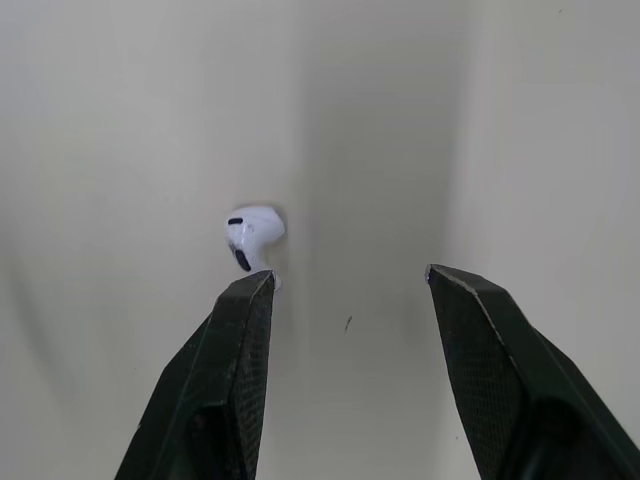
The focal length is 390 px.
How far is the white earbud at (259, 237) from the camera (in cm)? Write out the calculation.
True span ≈ 1.8 cm
Edge pixels: (228, 244), (283, 233)
Apparent span = √((283 − 228)² + (244 − 233)²) = 56 px
Depth = focal length × true span ÷ apparent span = 390 × 1.8 ÷ 56 = 12.5 cm
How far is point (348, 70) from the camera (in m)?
0.114
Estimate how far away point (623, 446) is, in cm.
5.6
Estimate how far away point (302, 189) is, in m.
0.125
